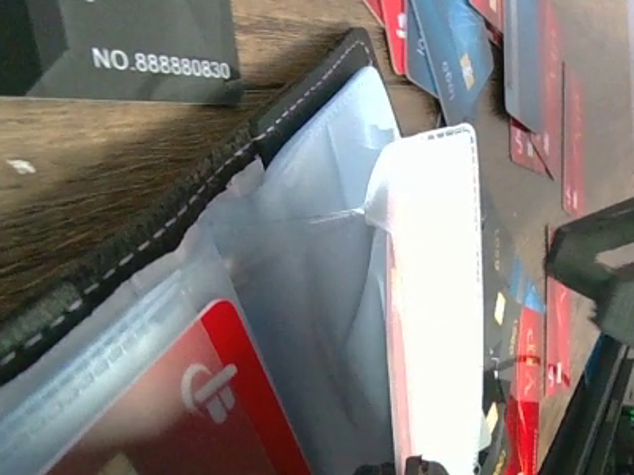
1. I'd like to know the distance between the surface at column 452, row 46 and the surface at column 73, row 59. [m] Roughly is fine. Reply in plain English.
As the crow flies, the surface at column 452, row 46 to the surface at column 73, row 59 is 0.13 metres.
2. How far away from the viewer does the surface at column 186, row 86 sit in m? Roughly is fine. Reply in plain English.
The distance from the camera to the surface at column 186, row 86 is 0.10 metres.
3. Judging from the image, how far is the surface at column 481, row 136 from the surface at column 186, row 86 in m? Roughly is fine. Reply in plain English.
A straight line from the surface at column 481, row 136 to the surface at column 186, row 86 would be 0.14 metres long.
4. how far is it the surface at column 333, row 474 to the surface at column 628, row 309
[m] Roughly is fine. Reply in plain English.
Going straight from the surface at column 333, row 474 to the surface at column 628, row 309 covers 0.08 metres.
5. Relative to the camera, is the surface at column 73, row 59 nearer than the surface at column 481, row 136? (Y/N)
Y
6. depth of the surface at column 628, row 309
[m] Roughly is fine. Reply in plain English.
The distance between the lens and the surface at column 628, row 309 is 0.14 metres.
